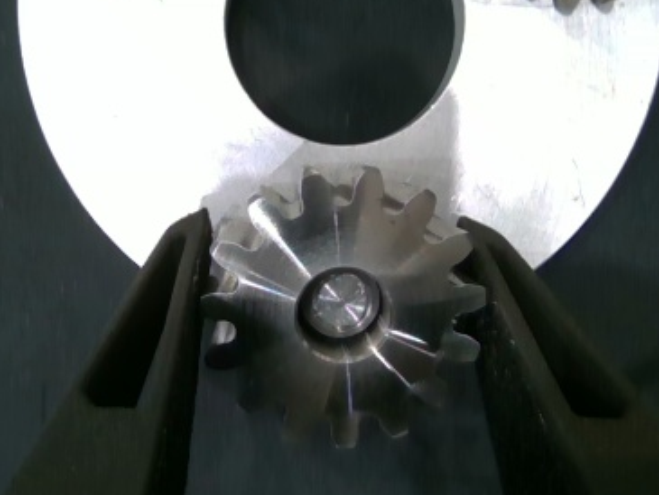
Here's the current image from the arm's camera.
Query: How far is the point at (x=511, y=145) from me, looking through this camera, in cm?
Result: 13.4
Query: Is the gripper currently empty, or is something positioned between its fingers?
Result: A toothed metal gear is positioned between the gripper's fingers.
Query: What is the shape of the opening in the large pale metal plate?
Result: Round
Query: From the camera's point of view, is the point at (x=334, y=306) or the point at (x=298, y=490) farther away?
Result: point at (x=298, y=490)
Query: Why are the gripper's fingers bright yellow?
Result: They are black, not yellow.
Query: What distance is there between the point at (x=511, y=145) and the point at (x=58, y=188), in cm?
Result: 10.3
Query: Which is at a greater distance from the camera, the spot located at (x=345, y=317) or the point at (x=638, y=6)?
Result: point at (x=638, y=6)
